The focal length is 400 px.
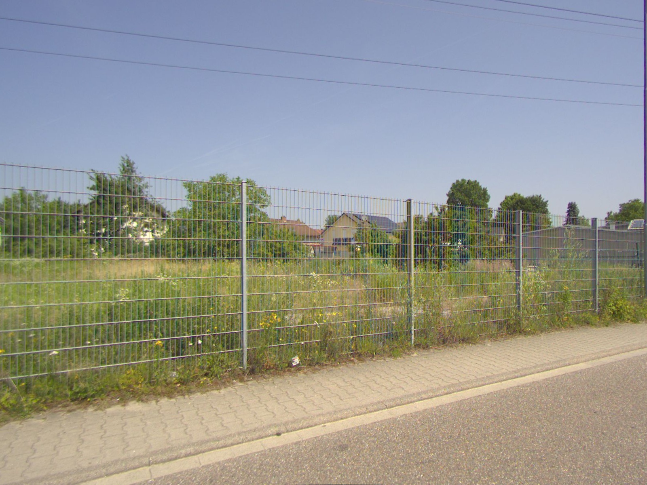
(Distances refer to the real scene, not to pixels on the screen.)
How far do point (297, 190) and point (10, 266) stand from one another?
29028 millimetres

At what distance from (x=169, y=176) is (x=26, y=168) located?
3.94ft

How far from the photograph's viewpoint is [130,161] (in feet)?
138

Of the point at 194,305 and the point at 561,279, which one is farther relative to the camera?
the point at 561,279

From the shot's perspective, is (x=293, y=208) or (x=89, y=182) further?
(x=89, y=182)

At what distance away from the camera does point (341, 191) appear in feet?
16.9

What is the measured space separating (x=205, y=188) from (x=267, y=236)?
6421 mm

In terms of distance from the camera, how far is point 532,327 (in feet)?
22.2

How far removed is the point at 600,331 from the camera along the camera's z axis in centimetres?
671

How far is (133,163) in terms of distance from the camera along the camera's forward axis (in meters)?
42.9

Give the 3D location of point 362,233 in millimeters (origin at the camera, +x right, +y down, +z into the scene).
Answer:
(1958, -431, 19773)

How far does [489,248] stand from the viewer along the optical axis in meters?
16.3

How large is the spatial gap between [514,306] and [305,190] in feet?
14.3

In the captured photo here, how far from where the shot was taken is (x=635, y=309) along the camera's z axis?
829 centimetres

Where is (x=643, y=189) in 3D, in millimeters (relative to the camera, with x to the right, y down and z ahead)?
(7325, -1163, 8779)

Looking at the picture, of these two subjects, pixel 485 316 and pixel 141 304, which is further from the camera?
pixel 485 316

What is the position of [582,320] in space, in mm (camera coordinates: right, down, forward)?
(5146, 1492, 7650)

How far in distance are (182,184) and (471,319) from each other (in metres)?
28.1

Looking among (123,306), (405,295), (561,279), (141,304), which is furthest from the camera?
(561,279)

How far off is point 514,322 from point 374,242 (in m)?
12.9

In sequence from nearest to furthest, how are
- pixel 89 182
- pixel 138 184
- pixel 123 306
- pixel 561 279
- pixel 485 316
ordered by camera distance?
pixel 123 306, pixel 485 316, pixel 561 279, pixel 89 182, pixel 138 184

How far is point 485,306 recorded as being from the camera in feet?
25.2

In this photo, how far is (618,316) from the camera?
26.4 ft
